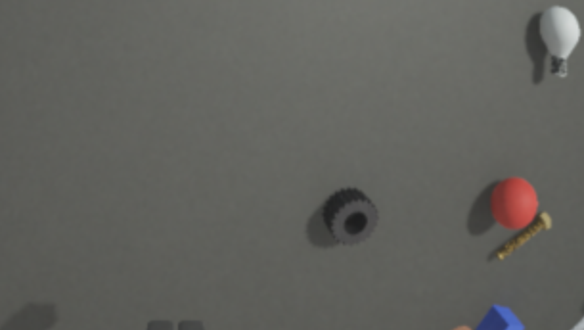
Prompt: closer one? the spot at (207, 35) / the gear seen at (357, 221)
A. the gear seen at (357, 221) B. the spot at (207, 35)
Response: B.

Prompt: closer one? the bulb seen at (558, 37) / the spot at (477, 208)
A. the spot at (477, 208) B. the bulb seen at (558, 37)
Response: B.

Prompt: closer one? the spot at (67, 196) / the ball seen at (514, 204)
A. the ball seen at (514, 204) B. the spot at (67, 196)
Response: B.

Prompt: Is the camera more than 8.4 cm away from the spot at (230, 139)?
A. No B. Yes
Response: B.

